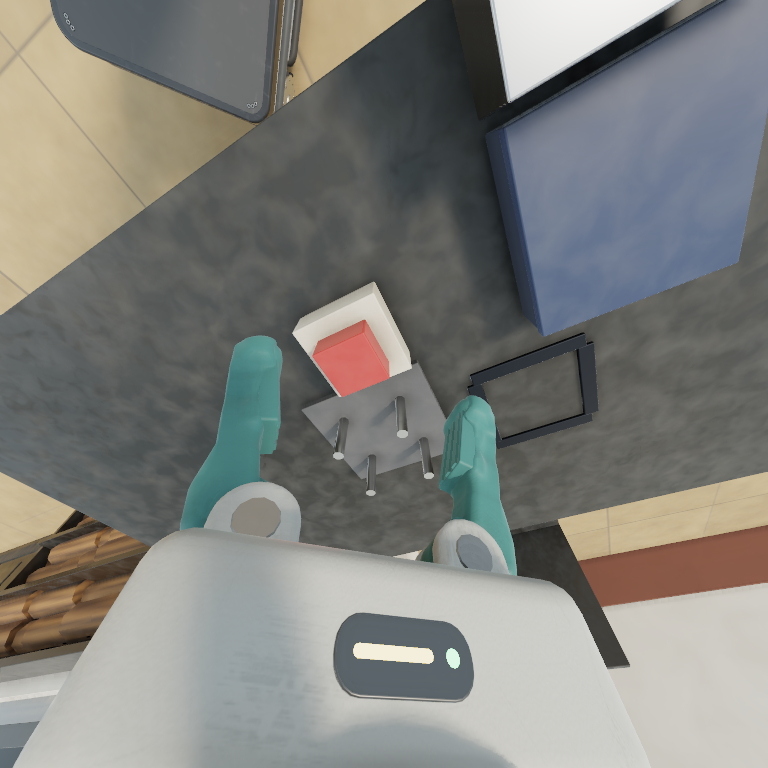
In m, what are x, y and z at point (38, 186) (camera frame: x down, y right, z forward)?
(-0.618, -1.082, 0.905)

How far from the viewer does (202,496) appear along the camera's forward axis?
0.060m

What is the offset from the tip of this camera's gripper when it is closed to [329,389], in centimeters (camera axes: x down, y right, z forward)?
(0.7, -7.9, 32.7)

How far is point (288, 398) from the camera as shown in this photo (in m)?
0.460

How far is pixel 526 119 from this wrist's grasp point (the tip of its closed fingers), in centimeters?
25.7

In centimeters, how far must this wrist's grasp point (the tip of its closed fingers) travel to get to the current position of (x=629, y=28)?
24.7

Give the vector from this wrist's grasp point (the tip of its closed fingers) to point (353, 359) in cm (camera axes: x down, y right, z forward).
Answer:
(-2.9, -2.8, 20.0)

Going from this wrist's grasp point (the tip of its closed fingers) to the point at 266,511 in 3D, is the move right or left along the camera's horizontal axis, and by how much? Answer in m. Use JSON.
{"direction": "left", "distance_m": 0.019}

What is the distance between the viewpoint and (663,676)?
184.5 centimetres

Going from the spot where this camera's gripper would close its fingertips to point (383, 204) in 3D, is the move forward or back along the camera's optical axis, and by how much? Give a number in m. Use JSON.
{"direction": "forward", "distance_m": 0.184}

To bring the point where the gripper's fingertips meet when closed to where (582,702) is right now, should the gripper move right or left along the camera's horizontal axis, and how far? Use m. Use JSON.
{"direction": "right", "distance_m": 0.033}

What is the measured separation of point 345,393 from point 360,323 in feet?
0.282

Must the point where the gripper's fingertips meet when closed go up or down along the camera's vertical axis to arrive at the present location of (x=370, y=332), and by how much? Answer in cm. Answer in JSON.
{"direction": "up", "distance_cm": 6.1}

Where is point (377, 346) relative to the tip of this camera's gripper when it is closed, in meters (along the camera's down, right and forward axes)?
(-0.045, -0.002, 0.215)

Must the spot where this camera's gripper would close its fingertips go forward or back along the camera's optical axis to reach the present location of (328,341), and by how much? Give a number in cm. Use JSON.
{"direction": "forward", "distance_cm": 20.8}

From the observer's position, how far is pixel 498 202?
306 mm

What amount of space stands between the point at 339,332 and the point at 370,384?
0.071 meters

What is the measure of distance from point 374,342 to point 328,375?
0.066 metres

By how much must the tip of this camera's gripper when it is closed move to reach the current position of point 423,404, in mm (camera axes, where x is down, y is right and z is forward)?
(31, 67, 330)

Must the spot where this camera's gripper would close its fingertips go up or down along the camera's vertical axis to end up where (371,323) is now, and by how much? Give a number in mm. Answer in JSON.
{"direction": "up", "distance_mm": 72}
